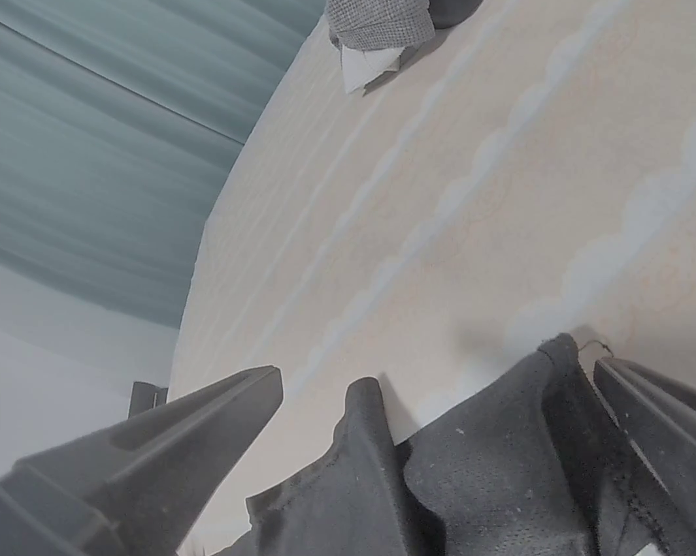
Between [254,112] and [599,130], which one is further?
[254,112]

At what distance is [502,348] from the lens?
114 millimetres

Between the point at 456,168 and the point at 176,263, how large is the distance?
237.3 centimetres

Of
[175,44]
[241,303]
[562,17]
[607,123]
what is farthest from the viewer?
[175,44]

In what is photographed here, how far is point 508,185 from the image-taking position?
4.95 inches

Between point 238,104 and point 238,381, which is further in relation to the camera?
point 238,104

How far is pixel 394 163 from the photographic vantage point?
0.693ft

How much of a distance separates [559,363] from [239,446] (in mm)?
89

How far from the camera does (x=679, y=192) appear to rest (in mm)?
66

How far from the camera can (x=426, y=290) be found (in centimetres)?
15.6

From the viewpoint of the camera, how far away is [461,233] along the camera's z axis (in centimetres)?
14.5

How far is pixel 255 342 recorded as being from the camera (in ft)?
1.197

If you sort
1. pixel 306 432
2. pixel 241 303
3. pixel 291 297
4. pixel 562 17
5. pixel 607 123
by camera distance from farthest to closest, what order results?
pixel 241 303 > pixel 291 297 > pixel 306 432 > pixel 562 17 > pixel 607 123

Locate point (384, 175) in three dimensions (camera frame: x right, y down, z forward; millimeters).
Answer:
(23, -67, 216)

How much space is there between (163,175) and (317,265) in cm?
180.3

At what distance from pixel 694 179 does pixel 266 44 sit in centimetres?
157.8

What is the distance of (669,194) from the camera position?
0.224 feet

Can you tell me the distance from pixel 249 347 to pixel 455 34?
0.360 m

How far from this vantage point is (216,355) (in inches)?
20.71

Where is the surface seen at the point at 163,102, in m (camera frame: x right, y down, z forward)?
(-0.905, -0.757, 1.391)

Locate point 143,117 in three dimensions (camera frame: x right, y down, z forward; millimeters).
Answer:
(-1035, -708, 1452)

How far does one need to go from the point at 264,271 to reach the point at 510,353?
32.9 centimetres

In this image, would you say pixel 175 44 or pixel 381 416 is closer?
pixel 381 416
